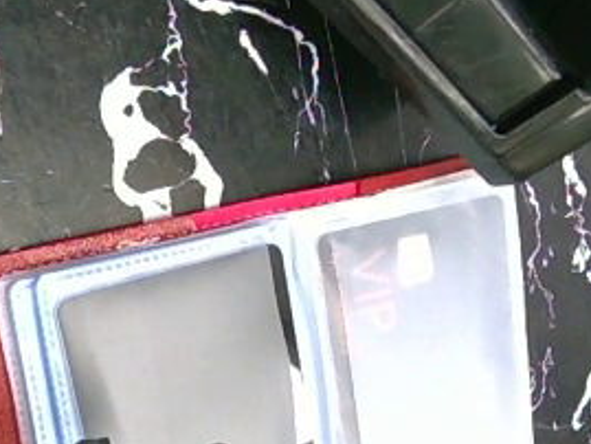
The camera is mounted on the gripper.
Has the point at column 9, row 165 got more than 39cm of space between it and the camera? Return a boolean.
False
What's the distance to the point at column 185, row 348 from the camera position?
~17.9cm
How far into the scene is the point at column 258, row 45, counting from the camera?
~20.5cm
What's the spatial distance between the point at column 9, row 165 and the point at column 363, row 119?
~9.1cm
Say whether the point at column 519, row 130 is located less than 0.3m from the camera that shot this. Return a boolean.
True
